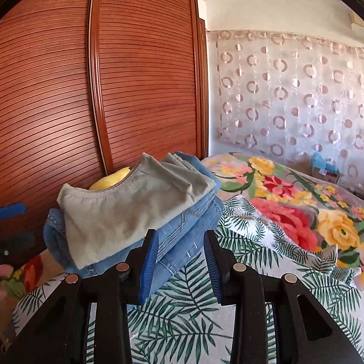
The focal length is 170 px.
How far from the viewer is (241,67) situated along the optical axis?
151.0 centimetres

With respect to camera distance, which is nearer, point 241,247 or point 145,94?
point 241,247

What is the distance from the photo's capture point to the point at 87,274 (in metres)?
0.168

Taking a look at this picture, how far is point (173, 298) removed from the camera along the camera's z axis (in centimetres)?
20.9

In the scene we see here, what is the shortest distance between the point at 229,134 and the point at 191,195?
190.3 centimetres

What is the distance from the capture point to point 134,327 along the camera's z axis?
0.167 metres

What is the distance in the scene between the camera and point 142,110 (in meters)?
0.777

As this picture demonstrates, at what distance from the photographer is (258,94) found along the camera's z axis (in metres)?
1.534

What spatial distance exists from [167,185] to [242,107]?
1808mm

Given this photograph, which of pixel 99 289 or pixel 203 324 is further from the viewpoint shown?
pixel 203 324

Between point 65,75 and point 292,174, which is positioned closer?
point 65,75

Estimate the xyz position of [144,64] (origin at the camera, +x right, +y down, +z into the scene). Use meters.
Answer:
(-0.176, -0.564, 0.686)

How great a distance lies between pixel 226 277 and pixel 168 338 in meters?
0.179

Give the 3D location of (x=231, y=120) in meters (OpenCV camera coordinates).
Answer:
(0.567, -0.725, 1.892)

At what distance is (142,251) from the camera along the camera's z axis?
92 mm

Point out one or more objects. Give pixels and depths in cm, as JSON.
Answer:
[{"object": "jeans", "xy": [182, 232], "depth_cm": 24.4}, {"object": "floral blanket", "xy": [308, 213], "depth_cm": 66.7}]

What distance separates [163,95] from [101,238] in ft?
2.742

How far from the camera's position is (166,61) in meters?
0.766
